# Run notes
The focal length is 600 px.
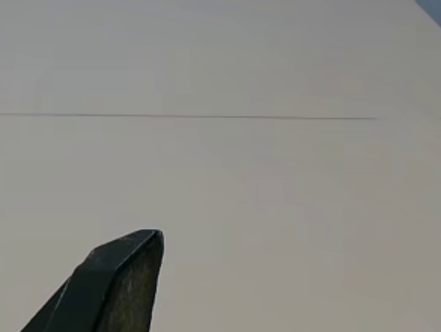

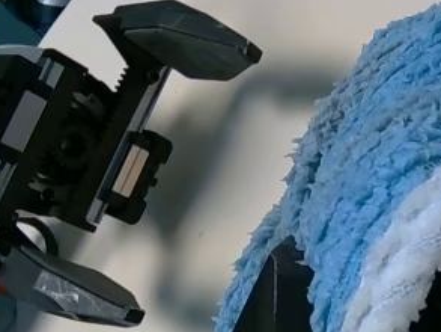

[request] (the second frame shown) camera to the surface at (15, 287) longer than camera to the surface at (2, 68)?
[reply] nope
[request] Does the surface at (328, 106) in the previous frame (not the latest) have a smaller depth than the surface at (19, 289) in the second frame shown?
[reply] nope
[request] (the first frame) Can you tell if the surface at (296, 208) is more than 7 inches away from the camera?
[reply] yep
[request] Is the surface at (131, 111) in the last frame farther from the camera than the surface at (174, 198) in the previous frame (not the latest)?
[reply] nope
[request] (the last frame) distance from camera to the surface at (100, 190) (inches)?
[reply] 8.7
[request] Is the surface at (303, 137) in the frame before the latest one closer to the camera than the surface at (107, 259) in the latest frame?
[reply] nope
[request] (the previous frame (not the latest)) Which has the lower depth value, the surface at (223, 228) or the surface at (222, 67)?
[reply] surface at (223, 228)
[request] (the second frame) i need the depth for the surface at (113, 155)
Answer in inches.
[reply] 8.9
